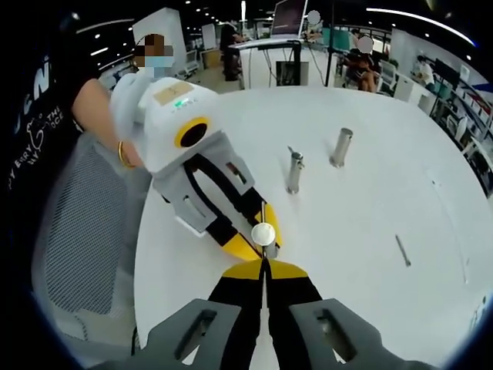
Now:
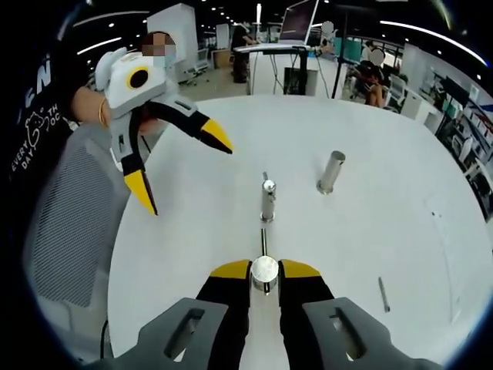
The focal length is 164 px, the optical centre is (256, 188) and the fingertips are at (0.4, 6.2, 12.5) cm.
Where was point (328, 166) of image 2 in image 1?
[339, 141]
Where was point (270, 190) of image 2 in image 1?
[299, 159]
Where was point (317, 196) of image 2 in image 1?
[331, 169]
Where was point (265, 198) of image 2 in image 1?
[292, 169]
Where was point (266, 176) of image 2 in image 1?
[291, 150]
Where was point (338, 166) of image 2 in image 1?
[347, 141]
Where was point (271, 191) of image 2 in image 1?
[300, 160]
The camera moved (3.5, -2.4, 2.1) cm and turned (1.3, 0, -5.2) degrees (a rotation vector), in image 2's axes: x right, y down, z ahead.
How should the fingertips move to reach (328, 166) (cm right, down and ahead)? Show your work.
In image 1: (339, 141)
Lens distortion: too large to triangulate
Depth by eye: about 19.5 cm
Right of the camera: about 9.2 cm
Down from the camera: about -2.8 cm
Offset = (right, down, depth) - fingertips = (9.2, -2.8, 19.5) - (0.4, 6.2, 12.5) = (8.8, -9.0, 7.0) cm
Would the fingertips close on that exact spot? no
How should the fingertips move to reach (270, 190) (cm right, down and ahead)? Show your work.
In image 1: (299, 159)
Lens distortion: small
With the camera's turn undone = (299, 159) rotated by (-1.3, 0, 5.2) degrees = (301, 167)
Shift in x = 301 - 270 = 31 px
Pixels from centre = 301 - 256 = 45 px
Depth = (focal length * move right - pixels from centre * move ahead) / shift = (164 * 3.5 - 45 * 2.1) / 31 = (574 - 94.5) / 31 = 479.5 / 31 = 15.5 cm
Right of the camera = (x - centre x) * depth / focal length = (270 - 256) * 15.5 / 164 = 1.3 cm
Down from the camera = (y - centre y) * depth / focal length = (190 - 188) * 15.5 / 164 = 0.2 cm
Offset = (right, down, depth) - fingertips = (1.3, 0.2, 15.5) - (0.4, 6.2, 12.5) = (0.9, -6.0, 3.0) cm
Would the fingertips close on that exact spot? no
